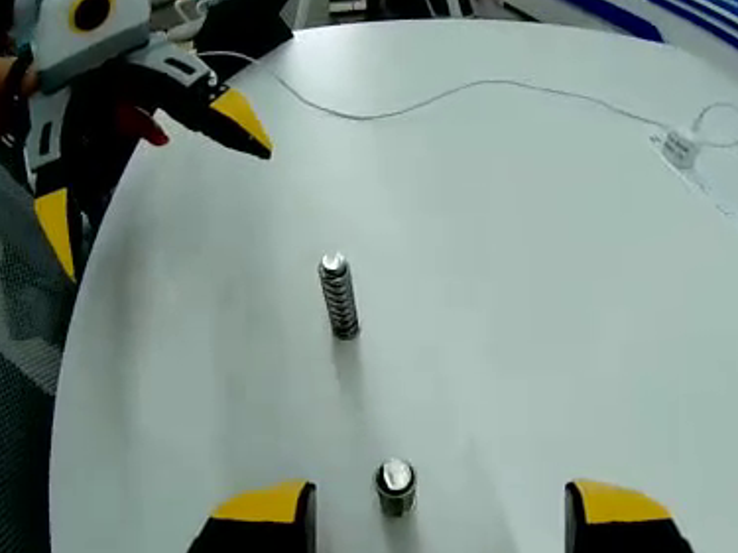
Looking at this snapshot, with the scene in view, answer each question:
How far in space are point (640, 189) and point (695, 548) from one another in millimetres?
307

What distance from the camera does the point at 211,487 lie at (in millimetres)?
183

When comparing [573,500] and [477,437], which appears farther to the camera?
[477,437]

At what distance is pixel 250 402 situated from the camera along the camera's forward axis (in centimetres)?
21.4

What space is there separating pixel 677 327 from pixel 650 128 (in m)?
0.311

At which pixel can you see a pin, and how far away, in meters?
(333,268), 0.194 meters

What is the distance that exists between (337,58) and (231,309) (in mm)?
439

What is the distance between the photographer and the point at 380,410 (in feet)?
0.678

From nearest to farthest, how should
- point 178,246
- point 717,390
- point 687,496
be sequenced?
point 687,496 → point 717,390 → point 178,246

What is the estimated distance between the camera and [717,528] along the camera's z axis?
133 millimetres

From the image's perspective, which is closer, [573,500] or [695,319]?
[573,500]

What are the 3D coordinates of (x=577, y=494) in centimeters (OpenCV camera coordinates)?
(5.0, 5.5, 8.4)

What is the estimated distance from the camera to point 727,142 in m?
0.397

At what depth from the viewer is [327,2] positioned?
214.1 centimetres

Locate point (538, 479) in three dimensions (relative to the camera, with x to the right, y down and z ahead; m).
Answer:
(0.080, 0.100, 0.174)

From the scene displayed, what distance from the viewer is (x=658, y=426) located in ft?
0.591

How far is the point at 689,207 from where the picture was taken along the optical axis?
301 millimetres

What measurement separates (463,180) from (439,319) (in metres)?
0.140
